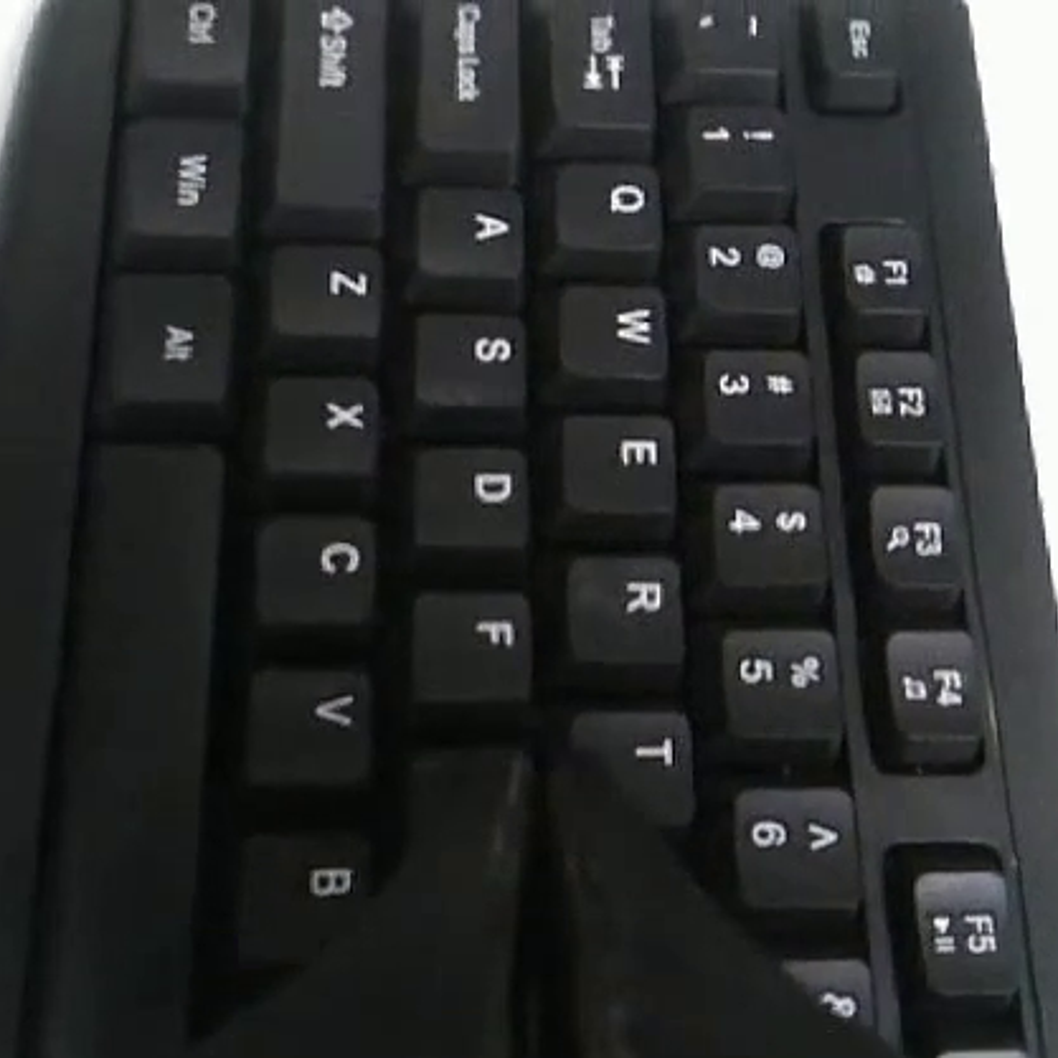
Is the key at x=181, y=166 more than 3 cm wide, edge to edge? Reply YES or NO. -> NO
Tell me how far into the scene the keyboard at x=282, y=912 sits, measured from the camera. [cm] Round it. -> The distance from the camera to the keyboard at x=282, y=912 is 14 cm.
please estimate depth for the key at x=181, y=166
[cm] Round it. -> The key at x=181, y=166 lies at roughly 17 cm from the camera.
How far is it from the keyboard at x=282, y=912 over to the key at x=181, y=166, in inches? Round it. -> The estimated distance from the key at x=181, y=166 to the keyboard at x=282, y=912 is 4 in.
